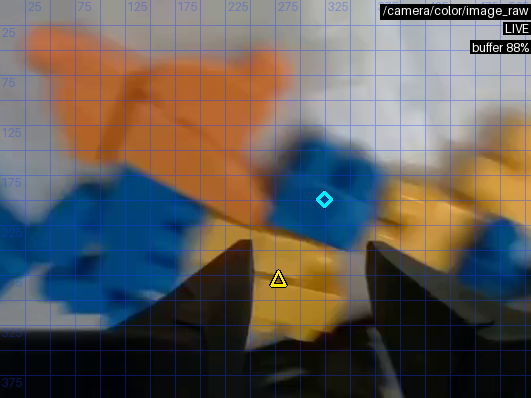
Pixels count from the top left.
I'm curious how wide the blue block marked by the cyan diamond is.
About 0.069 m
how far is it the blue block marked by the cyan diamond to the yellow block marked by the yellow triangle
About 0.069 m
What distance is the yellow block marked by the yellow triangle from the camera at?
About 0.256 m
